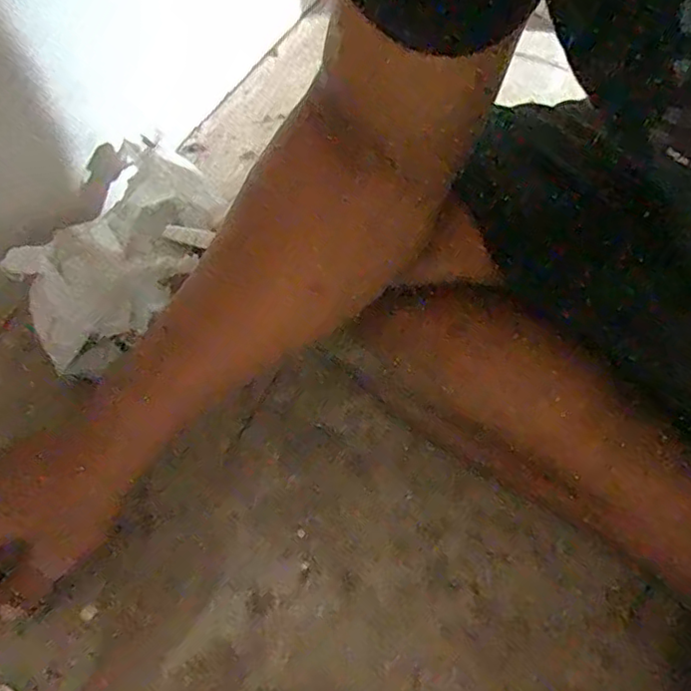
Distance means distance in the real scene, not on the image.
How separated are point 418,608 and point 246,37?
570 mm

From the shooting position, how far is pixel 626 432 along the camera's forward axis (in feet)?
1.387

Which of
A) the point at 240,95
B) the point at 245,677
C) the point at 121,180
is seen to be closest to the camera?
the point at 245,677

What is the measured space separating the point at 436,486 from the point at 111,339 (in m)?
0.246

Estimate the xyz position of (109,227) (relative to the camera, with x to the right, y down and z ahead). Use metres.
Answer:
(-0.173, -0.086, 0.441)

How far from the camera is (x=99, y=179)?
1.721ft

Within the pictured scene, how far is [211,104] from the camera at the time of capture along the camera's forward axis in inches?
24.80

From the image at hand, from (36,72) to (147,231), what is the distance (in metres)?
0.128

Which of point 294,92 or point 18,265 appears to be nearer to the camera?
point 18,265

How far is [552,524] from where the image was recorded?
16.76 inches

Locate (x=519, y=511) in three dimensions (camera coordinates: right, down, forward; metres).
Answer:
(0.118, 0.112, 0.429)

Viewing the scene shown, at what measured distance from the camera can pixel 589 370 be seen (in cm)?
42.0

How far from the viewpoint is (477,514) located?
43.1 centimetres

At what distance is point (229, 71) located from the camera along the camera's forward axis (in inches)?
25.22

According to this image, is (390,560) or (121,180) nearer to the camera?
(390,560)

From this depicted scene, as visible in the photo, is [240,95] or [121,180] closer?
[121,180]

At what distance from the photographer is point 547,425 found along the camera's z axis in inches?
16.78

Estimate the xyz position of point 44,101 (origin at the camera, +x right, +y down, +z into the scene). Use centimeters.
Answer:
(-21.8, -17.7, 43.4)

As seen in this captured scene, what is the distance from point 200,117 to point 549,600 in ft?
1.737

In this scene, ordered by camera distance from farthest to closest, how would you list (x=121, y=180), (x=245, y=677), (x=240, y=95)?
(x=240, y=95) > (x=121, y=180) > (x=245, y=677)

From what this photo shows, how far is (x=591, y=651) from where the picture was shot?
40.0 cm

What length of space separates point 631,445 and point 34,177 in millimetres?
477

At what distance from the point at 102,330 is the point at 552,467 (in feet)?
1.047
